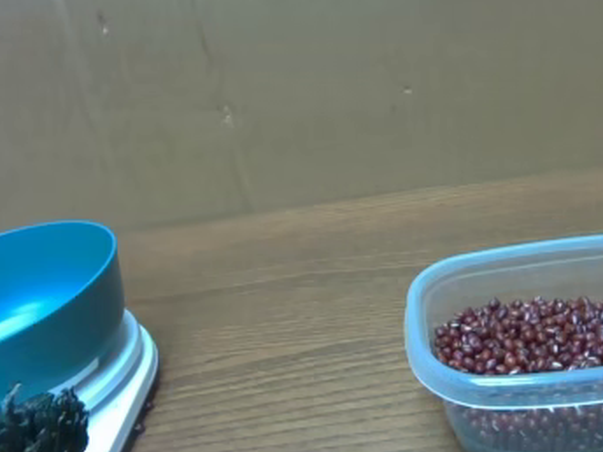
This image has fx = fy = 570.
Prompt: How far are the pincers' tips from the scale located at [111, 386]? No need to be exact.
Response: Around 31 centimetres, I'd say.

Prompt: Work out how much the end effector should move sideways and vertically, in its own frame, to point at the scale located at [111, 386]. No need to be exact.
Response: Shift 16 centimetres to the left and 17 centimetres down.

